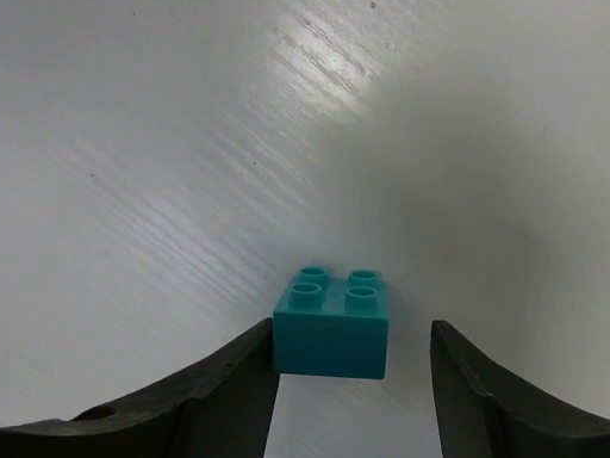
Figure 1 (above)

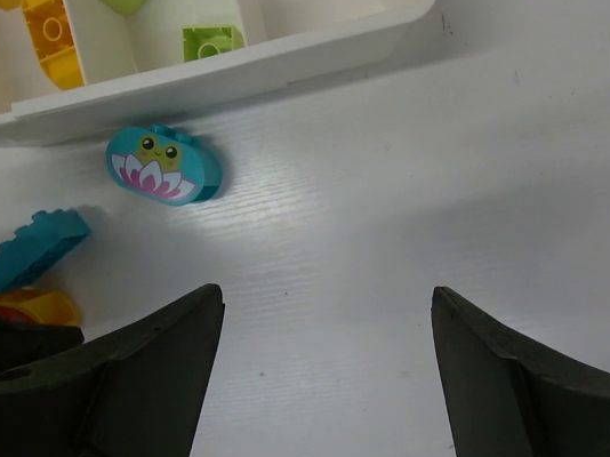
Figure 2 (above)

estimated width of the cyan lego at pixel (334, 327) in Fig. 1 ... 30 millimetres.
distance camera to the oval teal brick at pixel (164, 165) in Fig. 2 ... 266 millimetres.
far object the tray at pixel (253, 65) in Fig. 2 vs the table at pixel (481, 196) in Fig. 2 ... The table.
